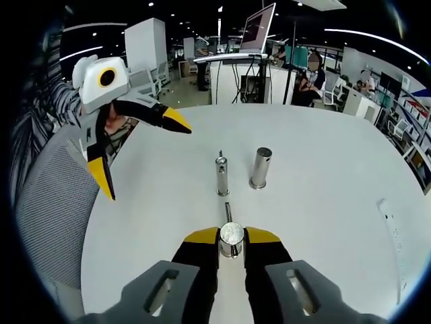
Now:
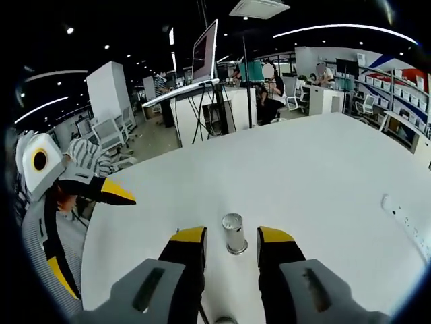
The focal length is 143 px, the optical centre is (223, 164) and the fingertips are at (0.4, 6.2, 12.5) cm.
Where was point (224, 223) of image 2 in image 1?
[259, 151]
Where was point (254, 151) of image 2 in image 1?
[286, 123]
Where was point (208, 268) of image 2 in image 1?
[229, 192]
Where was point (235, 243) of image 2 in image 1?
[258, 178]
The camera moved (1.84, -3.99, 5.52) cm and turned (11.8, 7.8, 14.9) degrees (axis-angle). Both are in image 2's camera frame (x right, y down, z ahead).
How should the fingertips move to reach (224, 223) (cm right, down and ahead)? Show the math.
Match in image 1: (259, 151)
Lens distortion: too large to triangulate
Depth ≈ 12.1 cm
Right of the camera ≈ 0.1 cm
Down from the camera ≈ 5.3 cm
From the fingertips = (right, down, depth) - fingertips = (0.1, 5.3, 12.1) - (0.4, 6.2, 12.5) = (-0.3, -0.9, -0.4) cm
Between the fingers? yes
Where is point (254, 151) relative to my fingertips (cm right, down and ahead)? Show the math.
Match in image 1: (286, 123)
Lens distortion: small
Corrected for the turn = (286, 123) rotated by (-11.8, -7.8, -14.9) degrees = (254, 143)
Shift in y = 143 - 151 = -8 px, too small to triangulate
Depth ≈ 34.3 cm
Right of the camera ≈ 7.6 cm
Down from the camera ≈ -3.3 cm
From the fingertips = (right, down, depth) - fingertips = (7.6, -3.3, 34.3) - (0.4, 6.2, 12.5) = (7.2, -9.5, 21.8) cm
Between the fingers? no
